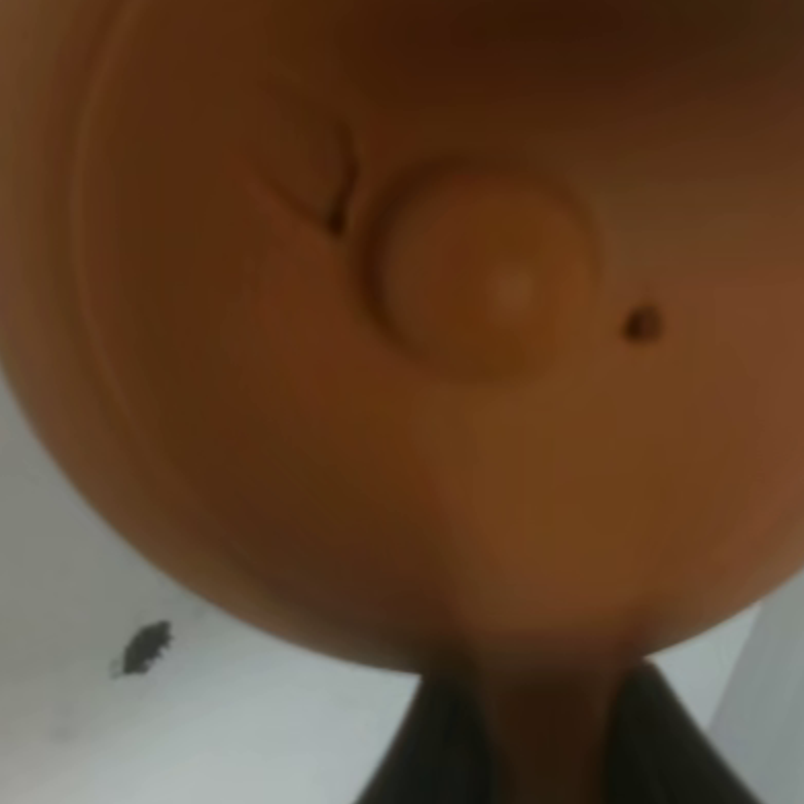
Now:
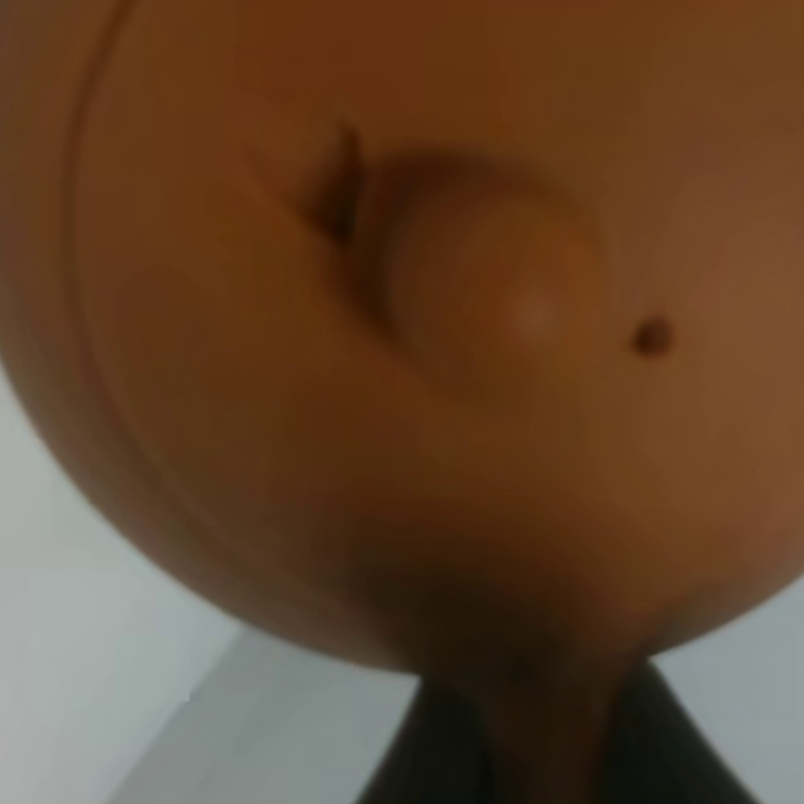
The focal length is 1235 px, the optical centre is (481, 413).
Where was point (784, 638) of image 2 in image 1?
out of view
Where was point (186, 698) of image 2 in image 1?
hidden
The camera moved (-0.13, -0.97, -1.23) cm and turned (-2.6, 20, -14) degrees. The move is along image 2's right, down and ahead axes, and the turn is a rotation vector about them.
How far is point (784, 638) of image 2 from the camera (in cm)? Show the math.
Same point in image 1: out of view, so can't triangulate
Depth by eye ~ 42.5 cm
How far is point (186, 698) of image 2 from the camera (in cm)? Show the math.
Same point in image 1: hidden, so can't triangulate
Depth by eye ~ 46.6 cm
